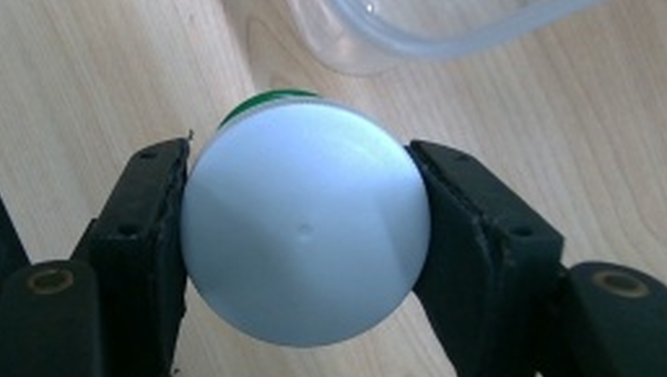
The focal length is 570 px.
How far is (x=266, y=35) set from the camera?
0.24m

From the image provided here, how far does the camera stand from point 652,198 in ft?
0.92

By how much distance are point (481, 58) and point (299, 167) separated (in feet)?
0.65

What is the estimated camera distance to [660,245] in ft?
0.93

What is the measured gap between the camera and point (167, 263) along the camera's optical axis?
77 mm

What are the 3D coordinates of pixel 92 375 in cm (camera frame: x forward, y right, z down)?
(5.3, -2.3, 1.8)

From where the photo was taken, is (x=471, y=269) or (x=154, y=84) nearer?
(x=471, y=269)

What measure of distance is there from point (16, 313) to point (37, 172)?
7.84 inches

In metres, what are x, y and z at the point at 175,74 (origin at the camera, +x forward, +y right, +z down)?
(0.240, -0.070, -0.051)

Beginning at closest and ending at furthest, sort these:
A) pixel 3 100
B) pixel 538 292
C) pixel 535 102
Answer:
pixel 538 292, pixel 3 100, pixel 535 102

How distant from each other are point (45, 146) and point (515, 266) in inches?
8.64

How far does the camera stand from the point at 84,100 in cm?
23.4

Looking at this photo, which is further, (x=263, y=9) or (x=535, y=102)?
(x=535, y=102)

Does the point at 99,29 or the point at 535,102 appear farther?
the point at 535,102

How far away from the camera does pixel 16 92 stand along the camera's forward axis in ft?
0.75

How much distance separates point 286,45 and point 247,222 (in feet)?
0.58

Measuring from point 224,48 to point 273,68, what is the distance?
24 mm

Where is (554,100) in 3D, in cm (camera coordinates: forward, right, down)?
(27.0, 9.8, -4.1)

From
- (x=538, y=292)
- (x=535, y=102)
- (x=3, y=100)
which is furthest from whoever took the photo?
(x=535, y=102)

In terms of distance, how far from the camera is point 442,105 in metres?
0.26

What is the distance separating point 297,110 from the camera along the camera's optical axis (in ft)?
0.28

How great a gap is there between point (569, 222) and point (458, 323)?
8.27 inches

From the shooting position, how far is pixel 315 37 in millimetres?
249
